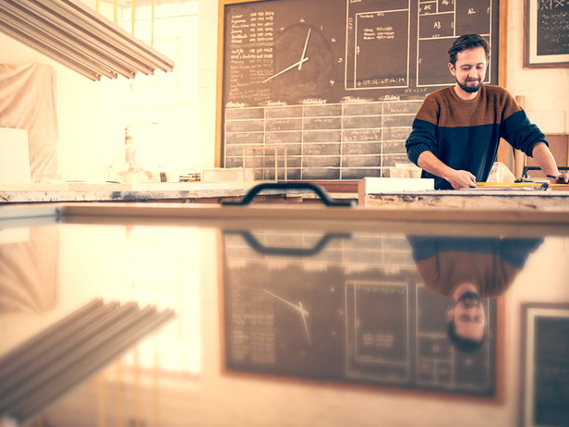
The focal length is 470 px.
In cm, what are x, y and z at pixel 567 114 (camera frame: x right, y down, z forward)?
(235, -82, 385)

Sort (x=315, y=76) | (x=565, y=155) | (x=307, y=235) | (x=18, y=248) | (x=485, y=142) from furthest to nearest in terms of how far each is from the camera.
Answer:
(x=315, y=76) > (x=565, y=155) > (x=485, y=142) > (x=307, y=235) > (x=18, y=248)

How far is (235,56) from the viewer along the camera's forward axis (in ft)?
15.7

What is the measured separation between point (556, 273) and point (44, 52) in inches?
84.2

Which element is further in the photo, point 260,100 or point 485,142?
point 260,100

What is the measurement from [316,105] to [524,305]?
4378 mm

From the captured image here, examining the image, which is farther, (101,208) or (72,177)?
(72,177)

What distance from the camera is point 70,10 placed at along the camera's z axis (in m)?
1.55

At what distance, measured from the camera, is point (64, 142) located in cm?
496

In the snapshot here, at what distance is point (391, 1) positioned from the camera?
13.9 feet

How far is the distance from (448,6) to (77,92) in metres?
3.81

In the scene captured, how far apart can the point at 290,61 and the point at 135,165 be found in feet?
8.23

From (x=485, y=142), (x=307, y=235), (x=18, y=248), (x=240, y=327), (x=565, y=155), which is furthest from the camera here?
(x=565, y=155)

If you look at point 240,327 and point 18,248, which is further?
point 18,248

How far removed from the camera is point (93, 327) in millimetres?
216

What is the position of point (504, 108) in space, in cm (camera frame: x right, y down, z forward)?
(98, -47, 207)

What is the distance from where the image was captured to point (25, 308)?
0.25 metres

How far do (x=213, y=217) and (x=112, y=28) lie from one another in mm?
1265

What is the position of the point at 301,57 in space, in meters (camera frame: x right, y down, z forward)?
(0.17, -1.49, 4.53)

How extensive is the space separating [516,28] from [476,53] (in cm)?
249

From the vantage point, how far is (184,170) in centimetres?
571

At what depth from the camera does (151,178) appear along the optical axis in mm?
2700

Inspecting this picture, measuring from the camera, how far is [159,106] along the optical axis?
5.78 m
